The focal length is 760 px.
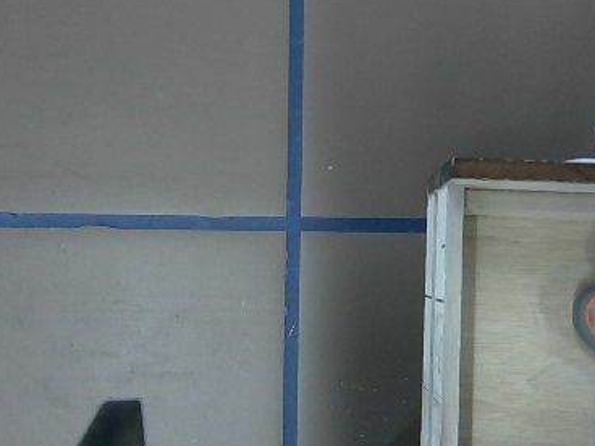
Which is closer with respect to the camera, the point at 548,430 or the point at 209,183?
the point at 548,430

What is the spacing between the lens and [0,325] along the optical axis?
1.711 feet

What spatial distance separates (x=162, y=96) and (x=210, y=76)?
35 millimetres

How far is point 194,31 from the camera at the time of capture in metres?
0.503

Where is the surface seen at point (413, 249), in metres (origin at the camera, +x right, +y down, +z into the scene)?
(0.078, 0.018, 0.511)

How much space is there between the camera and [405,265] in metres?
0.511

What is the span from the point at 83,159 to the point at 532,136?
302 mm

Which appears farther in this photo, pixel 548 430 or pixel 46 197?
pixel 46 197

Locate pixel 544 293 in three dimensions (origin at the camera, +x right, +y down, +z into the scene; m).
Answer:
(0.132, 0.038, 0.401)

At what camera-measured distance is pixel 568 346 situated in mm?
399

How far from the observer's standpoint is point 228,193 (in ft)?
1.675

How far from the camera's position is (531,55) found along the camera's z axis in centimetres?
49.8

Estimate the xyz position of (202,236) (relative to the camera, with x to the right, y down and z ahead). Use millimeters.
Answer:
(-64, 9, 513)

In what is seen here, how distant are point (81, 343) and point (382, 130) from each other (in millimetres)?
251

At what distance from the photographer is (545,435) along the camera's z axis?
39.5 cm

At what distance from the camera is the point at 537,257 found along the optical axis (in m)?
0.403

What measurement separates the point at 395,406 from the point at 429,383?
138 mm

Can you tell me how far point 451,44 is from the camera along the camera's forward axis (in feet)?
1.637

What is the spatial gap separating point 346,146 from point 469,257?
0.138 m

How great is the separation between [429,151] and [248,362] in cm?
18.9

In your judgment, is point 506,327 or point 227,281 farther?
point 227,281
